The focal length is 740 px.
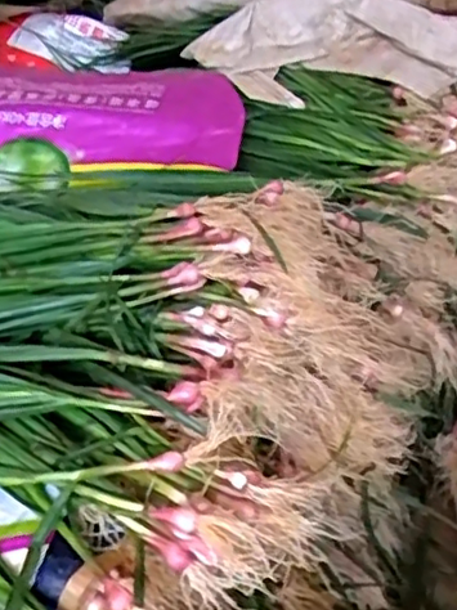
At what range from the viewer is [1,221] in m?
0.68

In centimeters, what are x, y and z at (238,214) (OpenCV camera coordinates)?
(0.8, -7.4, 60.1)

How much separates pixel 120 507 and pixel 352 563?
1.275 feet

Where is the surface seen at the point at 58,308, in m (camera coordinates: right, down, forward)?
(-0.136, 0.002, 0.608)

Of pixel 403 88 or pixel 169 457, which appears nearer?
pixel 169 457

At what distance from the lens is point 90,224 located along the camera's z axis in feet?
2.09

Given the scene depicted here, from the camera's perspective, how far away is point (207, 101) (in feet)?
2.80

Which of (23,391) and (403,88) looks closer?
(23,391)

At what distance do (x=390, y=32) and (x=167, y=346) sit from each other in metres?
0.53

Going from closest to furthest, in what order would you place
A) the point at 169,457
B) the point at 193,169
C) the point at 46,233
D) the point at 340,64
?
1. the point at 169,457
2. the point at 46,233
3. the point at 193,169
4. the point at 340,64

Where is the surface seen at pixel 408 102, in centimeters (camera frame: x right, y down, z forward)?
(21.4, -24.1, 85.5)

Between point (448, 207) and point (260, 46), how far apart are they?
1.118 ft

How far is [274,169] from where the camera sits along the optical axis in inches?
34.12

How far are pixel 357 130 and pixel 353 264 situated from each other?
0.19 m

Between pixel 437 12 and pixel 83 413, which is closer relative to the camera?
pixel 83 413

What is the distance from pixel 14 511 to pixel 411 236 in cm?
49.6

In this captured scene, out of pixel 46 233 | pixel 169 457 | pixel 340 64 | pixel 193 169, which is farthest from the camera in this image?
pixel 340 64

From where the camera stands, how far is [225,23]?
0.99 meters

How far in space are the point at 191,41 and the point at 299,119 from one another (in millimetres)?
269

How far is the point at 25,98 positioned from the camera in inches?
35.94

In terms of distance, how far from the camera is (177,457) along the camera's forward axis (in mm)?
532

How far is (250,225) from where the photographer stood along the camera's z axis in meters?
0.60

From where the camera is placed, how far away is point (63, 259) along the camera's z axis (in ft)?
2.04
